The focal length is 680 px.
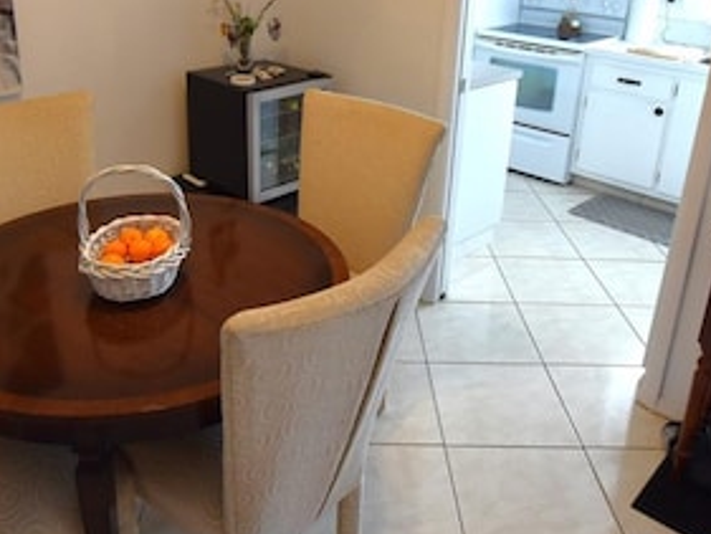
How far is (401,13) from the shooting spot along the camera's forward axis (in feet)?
8.51

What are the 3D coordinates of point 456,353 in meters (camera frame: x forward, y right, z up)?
(2.74, 0.38, -0.31)

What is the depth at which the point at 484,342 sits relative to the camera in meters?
2.80

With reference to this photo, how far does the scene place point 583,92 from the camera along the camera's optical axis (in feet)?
13.5

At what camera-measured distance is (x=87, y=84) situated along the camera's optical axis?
8.31ft

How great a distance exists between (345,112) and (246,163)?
775mm

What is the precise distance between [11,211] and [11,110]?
0.31 metres

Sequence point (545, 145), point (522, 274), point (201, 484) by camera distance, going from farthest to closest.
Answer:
point (545, 145) > point (522, 274) > point (201, 484)

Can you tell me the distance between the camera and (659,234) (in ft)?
12.5

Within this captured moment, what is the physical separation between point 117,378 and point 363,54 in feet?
6.31

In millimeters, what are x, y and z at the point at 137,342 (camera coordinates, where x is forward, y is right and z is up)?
(1391, -445, -146)

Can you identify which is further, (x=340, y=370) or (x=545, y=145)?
(x=545, y=145)

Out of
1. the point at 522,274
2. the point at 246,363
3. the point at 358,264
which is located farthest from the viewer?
the point at 522,274

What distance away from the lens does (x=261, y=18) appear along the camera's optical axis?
2979 mm

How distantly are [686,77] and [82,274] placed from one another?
3.37 meters

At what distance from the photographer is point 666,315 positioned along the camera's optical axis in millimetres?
2323

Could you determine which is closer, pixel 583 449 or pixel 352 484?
pixel 352 484

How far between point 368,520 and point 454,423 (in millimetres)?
500

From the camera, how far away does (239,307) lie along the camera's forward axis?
4.98 feet

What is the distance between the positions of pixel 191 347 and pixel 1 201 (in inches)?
39.6

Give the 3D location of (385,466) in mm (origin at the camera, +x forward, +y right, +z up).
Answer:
(2187, 84, -591)

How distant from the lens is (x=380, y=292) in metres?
1.11
